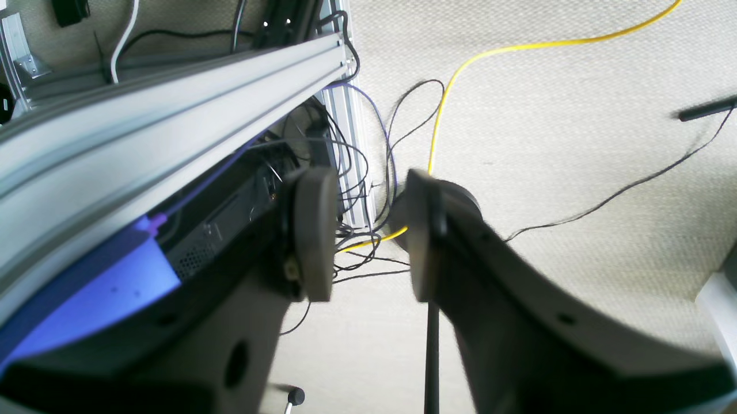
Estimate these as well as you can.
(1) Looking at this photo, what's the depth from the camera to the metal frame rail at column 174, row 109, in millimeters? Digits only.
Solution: 215
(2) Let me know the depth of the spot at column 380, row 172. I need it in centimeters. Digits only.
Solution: 74.4
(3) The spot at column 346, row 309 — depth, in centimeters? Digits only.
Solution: 105.1
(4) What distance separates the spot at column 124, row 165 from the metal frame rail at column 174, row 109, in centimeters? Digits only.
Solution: 5.5
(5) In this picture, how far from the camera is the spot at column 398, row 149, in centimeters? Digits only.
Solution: 70.4
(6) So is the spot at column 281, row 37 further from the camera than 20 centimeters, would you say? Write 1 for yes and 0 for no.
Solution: 1
